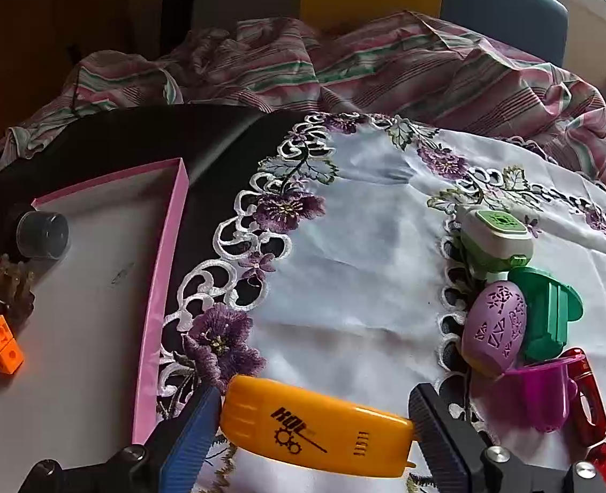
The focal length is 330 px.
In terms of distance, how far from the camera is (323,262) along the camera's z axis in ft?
0.792

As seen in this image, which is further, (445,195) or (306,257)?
(445,195)

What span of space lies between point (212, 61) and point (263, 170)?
0.503 metres

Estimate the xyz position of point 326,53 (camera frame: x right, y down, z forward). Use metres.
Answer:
(0.047, -0.426, 0.632)

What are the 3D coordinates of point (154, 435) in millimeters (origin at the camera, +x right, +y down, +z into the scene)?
(-43, 51, 74)

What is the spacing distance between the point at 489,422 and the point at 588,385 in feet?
0.275

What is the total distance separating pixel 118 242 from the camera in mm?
253

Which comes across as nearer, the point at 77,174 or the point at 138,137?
the point at 77,174

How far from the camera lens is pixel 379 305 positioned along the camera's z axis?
216mm

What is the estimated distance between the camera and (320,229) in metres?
0.266

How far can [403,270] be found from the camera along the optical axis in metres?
0.239

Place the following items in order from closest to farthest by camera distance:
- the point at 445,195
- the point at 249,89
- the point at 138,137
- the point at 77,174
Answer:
the point at 445,195, the point at 77,174, the point at 138,137, the point at 249,89

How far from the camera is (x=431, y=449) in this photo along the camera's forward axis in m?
0.079

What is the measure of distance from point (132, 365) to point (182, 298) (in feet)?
0.191

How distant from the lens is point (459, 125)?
49.5 cm

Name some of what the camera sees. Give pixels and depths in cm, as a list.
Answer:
- white embroidered tablecloth (363, 272): 23.6 cm
- magenta cup (540, 395): 14.5 cm
- yellow oblong case (316, 427): 9.3 cm
- box (160, 293): 19.6 cm
- striped blanket (375, 67): 59.0 cm

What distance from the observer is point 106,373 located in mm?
171

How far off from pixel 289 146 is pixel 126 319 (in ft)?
0.814
